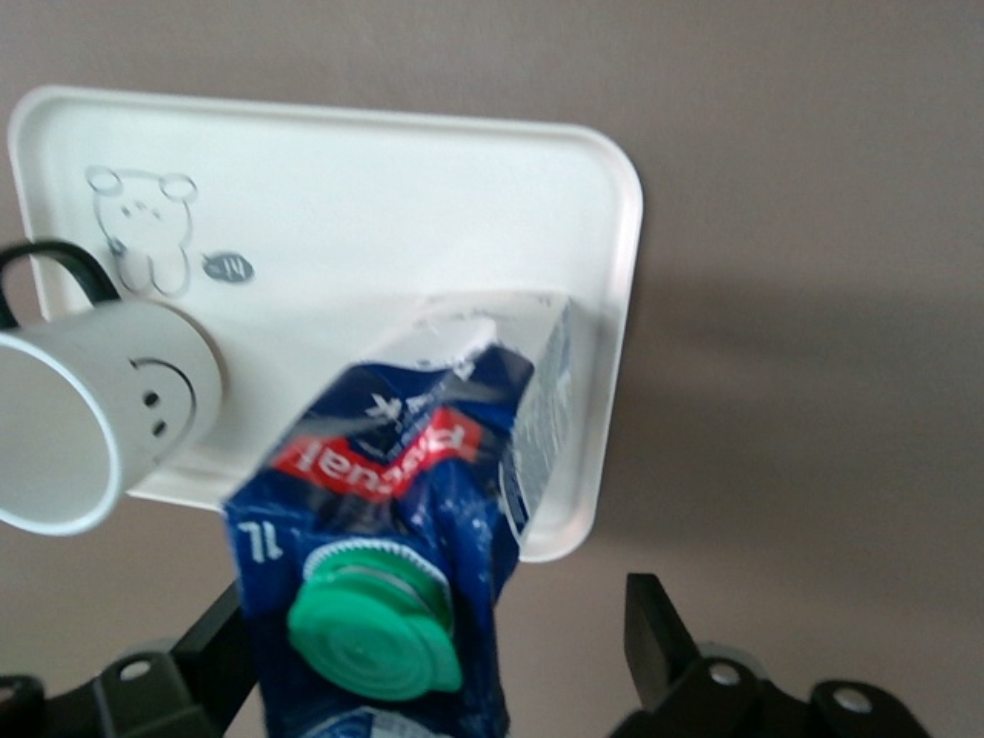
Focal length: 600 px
<question>If I wanted my jaws lined up with the black handle, how far would I slide sideways? No need to be exact.</question>
<answer>194 millimetres left</answer>
<question>In the wrist camera, up or down from the end effector centerline, how far is the mug? No need to be exact.</question>
<answer>44 millimetres up</answer>
<question>right of the claw: the green cap?</question>
<answer>nope</answer>
